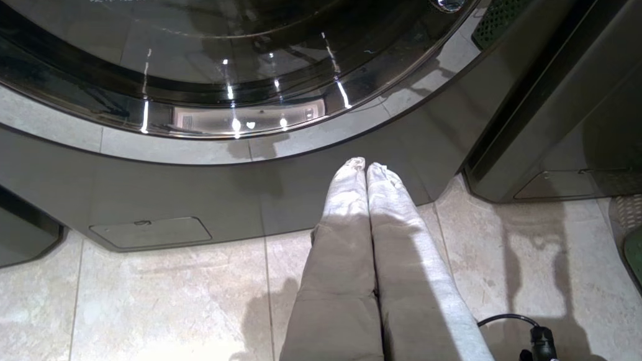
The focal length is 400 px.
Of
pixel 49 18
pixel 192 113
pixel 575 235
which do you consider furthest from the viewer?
pixel 575 235

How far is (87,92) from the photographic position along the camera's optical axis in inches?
14.34

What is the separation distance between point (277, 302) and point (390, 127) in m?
0.387

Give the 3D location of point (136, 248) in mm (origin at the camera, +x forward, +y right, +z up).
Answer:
(714, -323, -120)

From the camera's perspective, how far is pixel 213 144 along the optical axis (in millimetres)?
441

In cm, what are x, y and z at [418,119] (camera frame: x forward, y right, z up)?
(49.5, 11.9, 7.4)

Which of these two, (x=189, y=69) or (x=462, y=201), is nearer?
(x=189, y=69)

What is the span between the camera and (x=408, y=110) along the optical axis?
460 millimetres

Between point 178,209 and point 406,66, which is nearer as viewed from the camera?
point 406,66

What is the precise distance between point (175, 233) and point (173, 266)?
0.106m

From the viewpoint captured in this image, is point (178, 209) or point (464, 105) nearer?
point (464, 105)

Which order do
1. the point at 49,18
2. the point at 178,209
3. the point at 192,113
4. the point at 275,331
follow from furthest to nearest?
the point at 275,331 → the point at 178,209 → the point at 192,113 → the point at 49,18

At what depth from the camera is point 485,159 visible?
0.719 m

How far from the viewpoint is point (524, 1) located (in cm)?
35.7

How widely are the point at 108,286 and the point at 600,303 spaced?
88.7 centimetres

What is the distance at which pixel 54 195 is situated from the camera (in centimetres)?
51.1

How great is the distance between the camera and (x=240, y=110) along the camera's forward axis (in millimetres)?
422

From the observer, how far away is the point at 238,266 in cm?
74.1

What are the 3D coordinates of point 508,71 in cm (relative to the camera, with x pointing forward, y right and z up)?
(45.4, 20.9, 12.1)

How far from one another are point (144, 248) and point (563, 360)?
0.754 meters

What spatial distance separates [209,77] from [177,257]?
460mm

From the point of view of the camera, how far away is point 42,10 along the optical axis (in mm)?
302

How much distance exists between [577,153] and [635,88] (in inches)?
6.03
